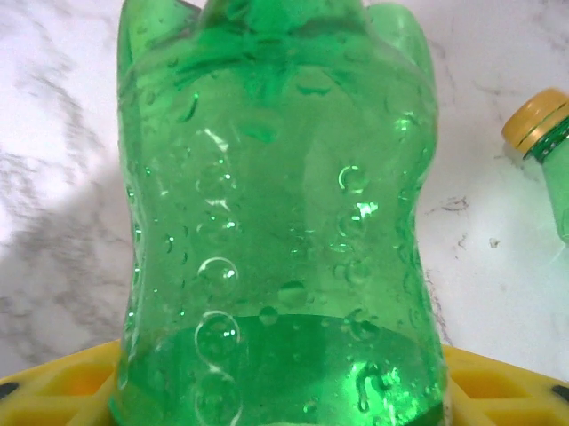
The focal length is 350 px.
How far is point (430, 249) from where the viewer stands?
180 millimetres

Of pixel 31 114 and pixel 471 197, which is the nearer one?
pixel 471 197

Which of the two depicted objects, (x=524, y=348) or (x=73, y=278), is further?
(x=73, y=278)

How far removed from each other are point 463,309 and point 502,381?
11.4cm

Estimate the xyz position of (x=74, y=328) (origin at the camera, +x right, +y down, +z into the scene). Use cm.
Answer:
(-11.8, 6.4, 19.5)

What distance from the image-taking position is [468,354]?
3.02 inches

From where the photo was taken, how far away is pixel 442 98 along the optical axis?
0.198 metres

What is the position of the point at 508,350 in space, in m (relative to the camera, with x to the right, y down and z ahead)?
(0.106, 0.064, 0.165)

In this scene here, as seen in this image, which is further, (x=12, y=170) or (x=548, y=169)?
(x=12, y=170)

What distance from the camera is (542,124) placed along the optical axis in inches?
6.15

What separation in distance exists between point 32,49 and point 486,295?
13.03 inches

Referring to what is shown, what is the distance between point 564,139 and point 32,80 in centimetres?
31.9

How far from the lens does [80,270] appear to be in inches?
7.99

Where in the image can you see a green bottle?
(276, 204)

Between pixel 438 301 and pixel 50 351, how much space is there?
8.33 inches

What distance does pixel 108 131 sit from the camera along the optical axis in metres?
0.223

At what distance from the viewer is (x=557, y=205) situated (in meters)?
0.155

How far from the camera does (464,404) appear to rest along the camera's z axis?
58 mm
